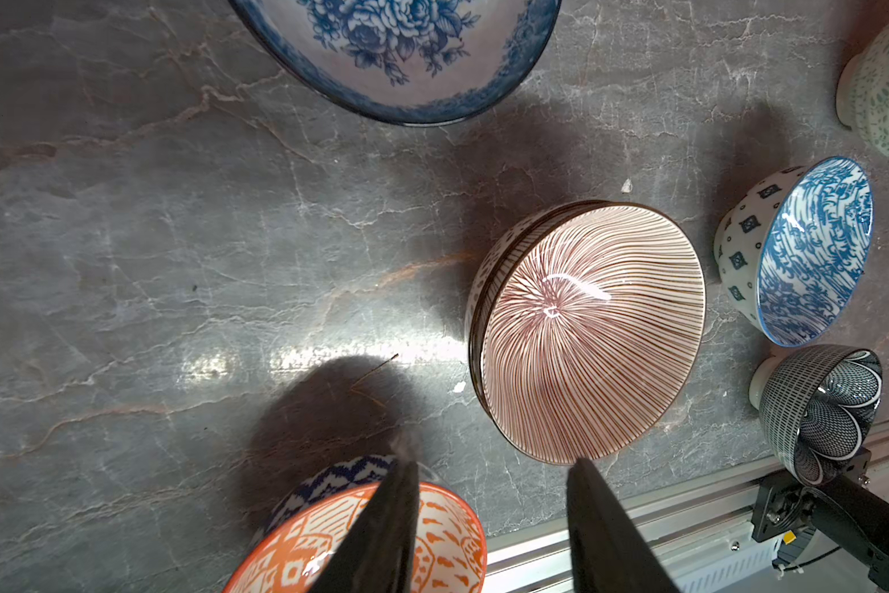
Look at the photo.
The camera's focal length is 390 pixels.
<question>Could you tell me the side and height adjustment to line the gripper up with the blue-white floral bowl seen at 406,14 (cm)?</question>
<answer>3.7 cm to the left; 10.2 cm up.</answer>
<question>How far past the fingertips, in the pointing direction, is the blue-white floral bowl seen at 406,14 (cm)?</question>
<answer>13.4 cm.</answer>
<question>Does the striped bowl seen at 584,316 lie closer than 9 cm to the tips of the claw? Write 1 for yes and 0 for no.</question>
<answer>0</answer>
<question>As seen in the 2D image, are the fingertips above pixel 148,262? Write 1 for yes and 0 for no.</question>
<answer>0.</answer>
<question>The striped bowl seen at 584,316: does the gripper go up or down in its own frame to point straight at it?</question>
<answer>Down.</answer>
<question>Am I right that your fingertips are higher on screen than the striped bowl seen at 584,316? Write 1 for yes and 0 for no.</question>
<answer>0.</answer>
